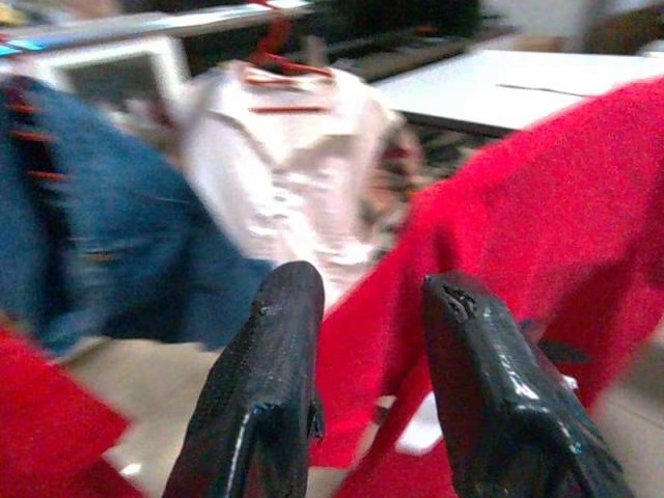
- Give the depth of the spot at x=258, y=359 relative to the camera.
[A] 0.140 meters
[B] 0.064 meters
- [B]
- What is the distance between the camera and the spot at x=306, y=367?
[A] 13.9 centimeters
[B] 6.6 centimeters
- [B]
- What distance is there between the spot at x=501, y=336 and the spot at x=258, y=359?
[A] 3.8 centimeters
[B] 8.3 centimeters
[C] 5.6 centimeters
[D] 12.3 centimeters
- [A]
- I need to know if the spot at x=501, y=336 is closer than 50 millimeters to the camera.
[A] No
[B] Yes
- [A]
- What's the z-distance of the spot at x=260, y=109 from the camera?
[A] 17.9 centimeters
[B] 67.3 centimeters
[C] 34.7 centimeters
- [B]
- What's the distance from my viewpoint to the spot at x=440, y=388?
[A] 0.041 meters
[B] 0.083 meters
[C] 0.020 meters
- [B]
